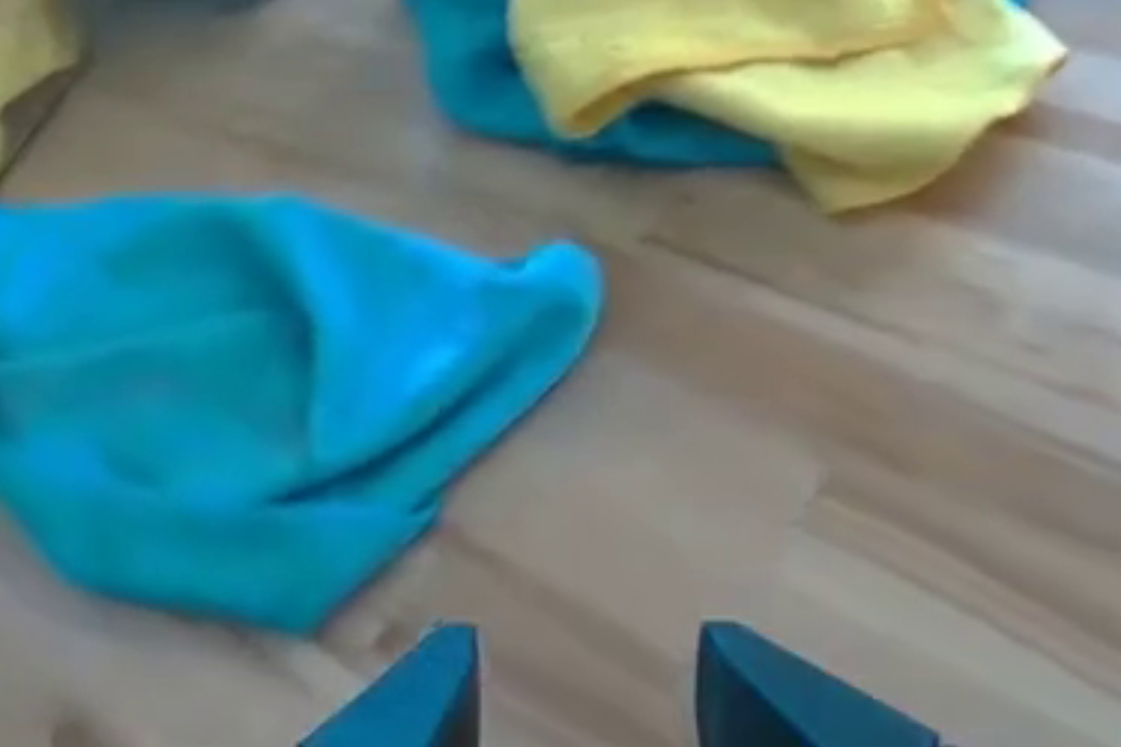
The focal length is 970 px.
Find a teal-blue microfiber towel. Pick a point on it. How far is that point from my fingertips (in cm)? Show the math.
Where the fingertips would meet: pixel (603, 661), depth ≈ 10.9 cm
Teal-blue microfiber towel: pixel (240, 366), depth ≈ 32.7 cm
Ahead = object depth - fingertip depth = 32.7 - 10.9 = 21.8 cm
Right of the fingertips ≈ -10.1 cm
Down from the fingertips ≈ -6.3 cm
Total distance = sqrt(ahead^2 + right^2 + down^2) = sqrt(21.8^2 + (-10.1)^2 + (-6.3)^2) = 24.8 cm
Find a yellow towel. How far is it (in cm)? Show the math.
Position in the image: (859, 58)
Edges: (530, 85), (1038, 85)
Apparent size = 1038 - 530 = 508 px
True size ≈ 16.3 cm
Distance = focal length * true size / apparent size = 970 * 16.3 / 508 = 31.1 cm
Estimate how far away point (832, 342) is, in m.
0.30
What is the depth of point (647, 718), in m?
0.26
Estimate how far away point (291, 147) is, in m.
0.40
